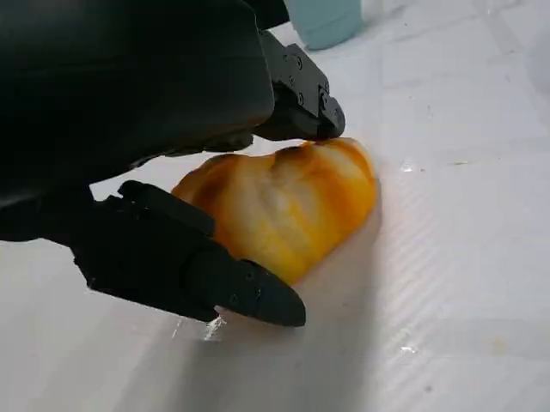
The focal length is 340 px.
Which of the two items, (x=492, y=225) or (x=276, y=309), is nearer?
(x=276, y=309)

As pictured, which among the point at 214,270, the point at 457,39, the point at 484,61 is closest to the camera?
the point at 214,270

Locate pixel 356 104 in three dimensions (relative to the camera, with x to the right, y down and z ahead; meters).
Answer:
(0.058, -0.078, 0.255)

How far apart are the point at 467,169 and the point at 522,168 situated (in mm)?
22

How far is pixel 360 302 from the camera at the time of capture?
0.138 m

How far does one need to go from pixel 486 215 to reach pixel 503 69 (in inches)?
5.10

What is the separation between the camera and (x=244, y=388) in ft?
0.429

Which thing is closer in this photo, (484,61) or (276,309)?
(276,309)

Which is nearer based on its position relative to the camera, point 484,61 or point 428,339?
point 428,339

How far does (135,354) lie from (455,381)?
5.51 inches

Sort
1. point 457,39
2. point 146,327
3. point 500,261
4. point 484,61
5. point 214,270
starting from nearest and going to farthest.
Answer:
point 214,270, point 500,261, point 146,327, point 484,61, point 457,39

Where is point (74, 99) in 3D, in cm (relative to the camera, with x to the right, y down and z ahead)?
(-3.5, -1.8, 5.6)

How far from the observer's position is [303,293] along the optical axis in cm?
15.2

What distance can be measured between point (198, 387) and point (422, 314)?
0.309ft

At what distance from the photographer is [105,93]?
0.195 ft

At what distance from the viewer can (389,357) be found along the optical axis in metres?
0.118

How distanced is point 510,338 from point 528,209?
0.059 metres

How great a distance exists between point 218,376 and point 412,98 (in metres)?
0.208

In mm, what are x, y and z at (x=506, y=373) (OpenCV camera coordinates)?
(69, 51, 102)

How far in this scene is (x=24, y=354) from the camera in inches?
7.75

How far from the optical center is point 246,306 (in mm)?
106

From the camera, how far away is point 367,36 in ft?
1.137

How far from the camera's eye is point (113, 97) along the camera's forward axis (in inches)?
2.37
